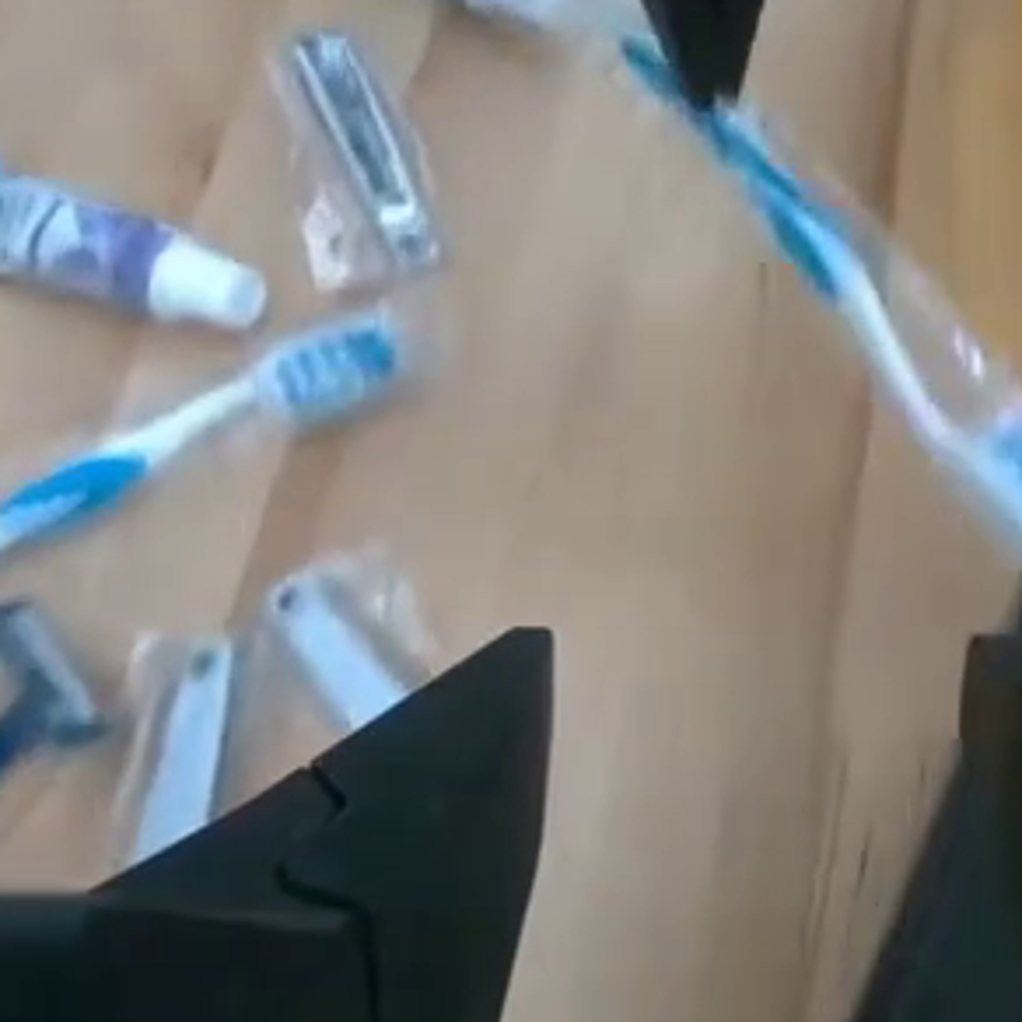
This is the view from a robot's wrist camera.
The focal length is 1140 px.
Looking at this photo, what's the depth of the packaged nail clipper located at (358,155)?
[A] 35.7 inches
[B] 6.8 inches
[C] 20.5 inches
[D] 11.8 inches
D
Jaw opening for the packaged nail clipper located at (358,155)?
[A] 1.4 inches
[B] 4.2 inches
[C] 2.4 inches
A
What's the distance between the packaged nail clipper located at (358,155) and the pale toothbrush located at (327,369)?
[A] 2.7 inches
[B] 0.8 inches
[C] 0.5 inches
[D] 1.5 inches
A
